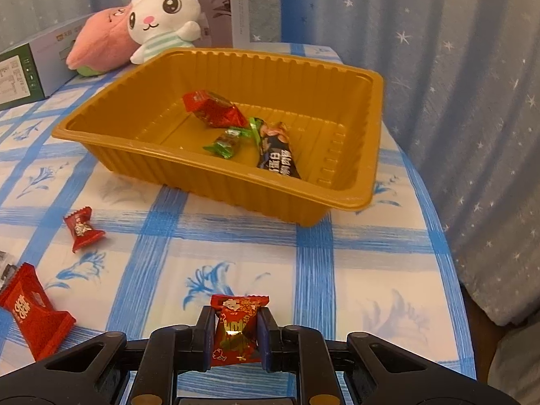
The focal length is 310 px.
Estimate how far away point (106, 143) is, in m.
0.209
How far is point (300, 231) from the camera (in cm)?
23.1
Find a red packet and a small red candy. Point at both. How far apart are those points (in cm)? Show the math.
Red packet: pixel (235, 341), depth ≈ 13.3 cm
Small red candy: pixel (207, 106), depth ≈ 28.9 cm
Gap in the image plane ≈ 18.6 cm
Depth gap = 28.9 − 13.3 = 15.6 cm
Straight-line distance = √(gap in the image plane² + depth gap²) = √(18.6² + 15.6²) = 24.3 cm
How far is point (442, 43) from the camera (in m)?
0.400
